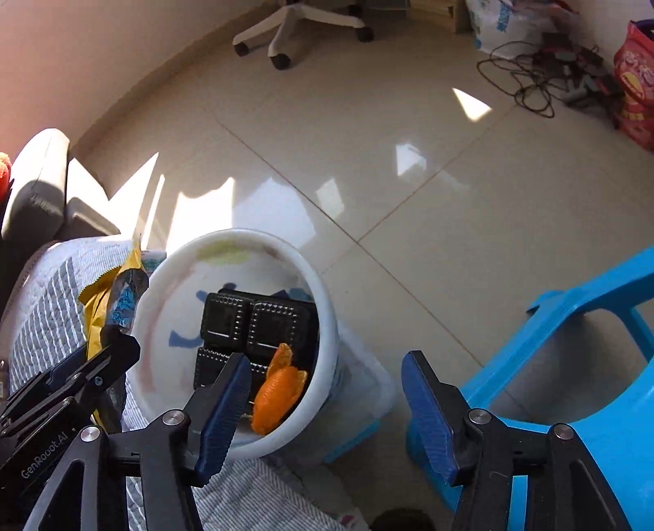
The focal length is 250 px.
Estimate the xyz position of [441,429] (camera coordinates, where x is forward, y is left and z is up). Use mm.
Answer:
(70, -32, -44)

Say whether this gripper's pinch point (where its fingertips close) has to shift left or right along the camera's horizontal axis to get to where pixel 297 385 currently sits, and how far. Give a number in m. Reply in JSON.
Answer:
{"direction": "left", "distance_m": 0.024}

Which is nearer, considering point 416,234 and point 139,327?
point 139,327

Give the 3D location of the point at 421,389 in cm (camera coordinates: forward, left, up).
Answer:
(8.9, -3.2, -3.8)

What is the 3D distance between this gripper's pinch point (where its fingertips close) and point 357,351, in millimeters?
230

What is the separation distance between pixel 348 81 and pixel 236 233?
2.479 feet

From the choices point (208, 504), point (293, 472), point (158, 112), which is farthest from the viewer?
point (158, 112)

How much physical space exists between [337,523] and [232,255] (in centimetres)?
27.1

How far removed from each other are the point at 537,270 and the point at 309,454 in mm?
495

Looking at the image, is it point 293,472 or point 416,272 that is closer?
point 293,472

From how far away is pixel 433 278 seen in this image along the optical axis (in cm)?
48.2

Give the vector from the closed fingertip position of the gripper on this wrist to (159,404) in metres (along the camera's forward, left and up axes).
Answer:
(0.070, 0.142, -0.072)

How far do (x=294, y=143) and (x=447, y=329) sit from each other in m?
0.54

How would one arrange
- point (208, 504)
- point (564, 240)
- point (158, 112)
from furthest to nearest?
point (158, 112)
point (564, 240)
point (208, 504)

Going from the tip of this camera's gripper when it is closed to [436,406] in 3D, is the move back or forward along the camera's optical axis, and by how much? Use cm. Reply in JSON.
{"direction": "back", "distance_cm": 5.2}

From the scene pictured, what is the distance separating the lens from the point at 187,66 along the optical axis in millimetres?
1070

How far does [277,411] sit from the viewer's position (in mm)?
205

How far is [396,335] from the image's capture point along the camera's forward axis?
0.46m

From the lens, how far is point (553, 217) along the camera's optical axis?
0.47 m

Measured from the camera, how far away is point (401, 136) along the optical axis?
614mm

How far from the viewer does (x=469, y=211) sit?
51.3 centimetres

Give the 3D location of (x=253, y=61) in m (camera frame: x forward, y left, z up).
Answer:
(0.920, 0.298, 0.864)

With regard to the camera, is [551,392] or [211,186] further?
[211,186]

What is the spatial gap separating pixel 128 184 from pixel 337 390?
91.4 cm

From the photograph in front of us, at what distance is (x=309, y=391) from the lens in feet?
0.59

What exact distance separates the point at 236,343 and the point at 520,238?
0.52 meters

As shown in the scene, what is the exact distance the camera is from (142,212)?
2.300ft
